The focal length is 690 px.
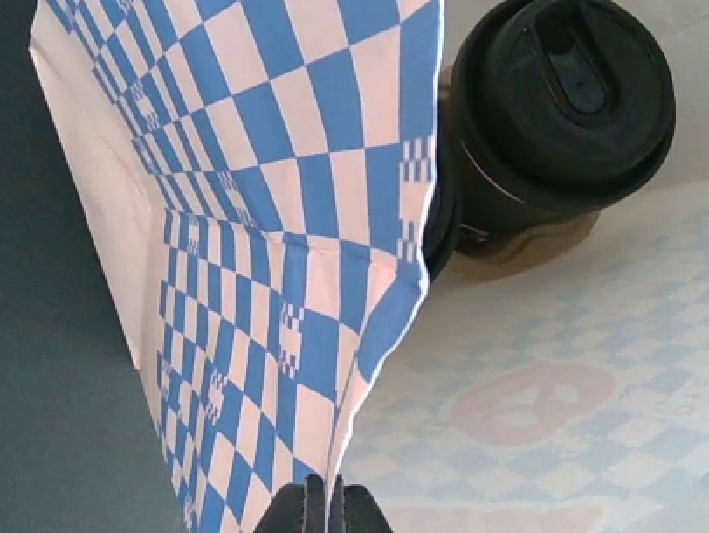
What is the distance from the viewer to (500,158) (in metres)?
0.257

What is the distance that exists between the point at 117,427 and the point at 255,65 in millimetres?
246

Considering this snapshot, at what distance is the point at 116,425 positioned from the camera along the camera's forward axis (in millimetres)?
316

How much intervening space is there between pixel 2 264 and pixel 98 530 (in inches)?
5.15

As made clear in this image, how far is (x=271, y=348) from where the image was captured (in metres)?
0.141

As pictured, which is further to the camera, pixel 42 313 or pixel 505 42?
pixel 42 313

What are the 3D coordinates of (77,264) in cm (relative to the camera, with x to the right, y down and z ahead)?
(-12.9, -0.1, 31.2)

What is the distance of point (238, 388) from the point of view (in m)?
0.157

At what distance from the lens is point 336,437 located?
0.330 feet

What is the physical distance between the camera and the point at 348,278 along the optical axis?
114mm

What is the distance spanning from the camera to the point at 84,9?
0.180 meters

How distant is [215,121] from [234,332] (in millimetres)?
50

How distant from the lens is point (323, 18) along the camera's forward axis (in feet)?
0.318

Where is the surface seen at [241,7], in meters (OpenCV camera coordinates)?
(-0.019, -0.043, 0.113)

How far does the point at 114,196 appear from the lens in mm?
284

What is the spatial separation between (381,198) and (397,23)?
0.99 inches

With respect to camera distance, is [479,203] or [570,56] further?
[479,203]

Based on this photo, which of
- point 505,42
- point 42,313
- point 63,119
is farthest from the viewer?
point 42,313

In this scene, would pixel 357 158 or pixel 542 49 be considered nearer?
pixel 357 158

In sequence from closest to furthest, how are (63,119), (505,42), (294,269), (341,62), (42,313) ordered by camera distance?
(341,62)
(294,269)
(505,42)
(63,119)
(42,313)

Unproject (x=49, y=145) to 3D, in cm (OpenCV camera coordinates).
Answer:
(-14.1, -5.6, 31.0)

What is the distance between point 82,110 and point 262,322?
16.5 centimetres

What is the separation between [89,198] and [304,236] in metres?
0.200
